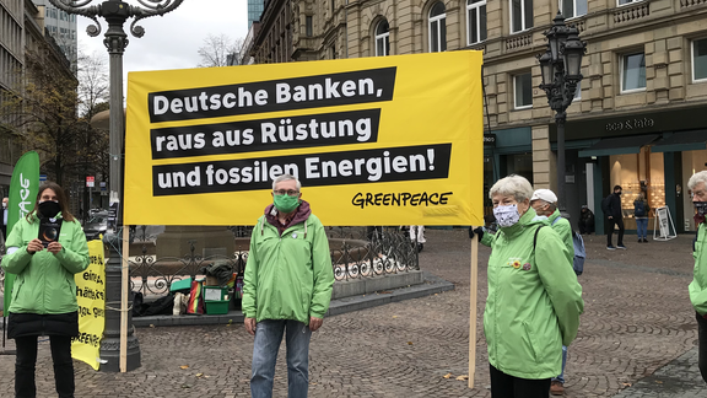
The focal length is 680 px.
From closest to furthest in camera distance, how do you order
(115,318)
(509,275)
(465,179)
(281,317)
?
(509,275)
(281,317)
(465,179)
(115,318)

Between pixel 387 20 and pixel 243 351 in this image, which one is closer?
pixel 243 351

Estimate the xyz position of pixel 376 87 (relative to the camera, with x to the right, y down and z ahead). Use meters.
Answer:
(0.21, -1.01, 6.17)

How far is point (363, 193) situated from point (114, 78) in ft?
11.0

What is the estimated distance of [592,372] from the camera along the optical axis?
658 cm

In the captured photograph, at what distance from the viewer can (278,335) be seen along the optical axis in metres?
4.71

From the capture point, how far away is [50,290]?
497cm

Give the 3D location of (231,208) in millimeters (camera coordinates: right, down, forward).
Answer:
(-1162, 87, 6463)

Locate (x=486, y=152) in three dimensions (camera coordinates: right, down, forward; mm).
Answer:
(5979, -2073, 30676)

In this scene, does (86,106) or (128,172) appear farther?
(86,106)

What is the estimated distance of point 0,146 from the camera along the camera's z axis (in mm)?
50402

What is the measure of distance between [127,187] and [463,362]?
12.5 ft

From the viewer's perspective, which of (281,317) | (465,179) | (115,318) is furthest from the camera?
(115,318)

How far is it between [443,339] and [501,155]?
22979 millimetres

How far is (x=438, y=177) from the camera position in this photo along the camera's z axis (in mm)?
5986

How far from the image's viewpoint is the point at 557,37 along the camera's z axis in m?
14.0

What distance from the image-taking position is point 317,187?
6224 mm

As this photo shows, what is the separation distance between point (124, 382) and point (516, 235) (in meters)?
4.24

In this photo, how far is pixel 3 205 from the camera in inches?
877

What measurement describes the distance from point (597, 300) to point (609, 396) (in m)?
5.33

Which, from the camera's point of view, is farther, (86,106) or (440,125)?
(86,106)

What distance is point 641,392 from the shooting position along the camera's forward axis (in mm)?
5930

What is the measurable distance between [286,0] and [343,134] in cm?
5774
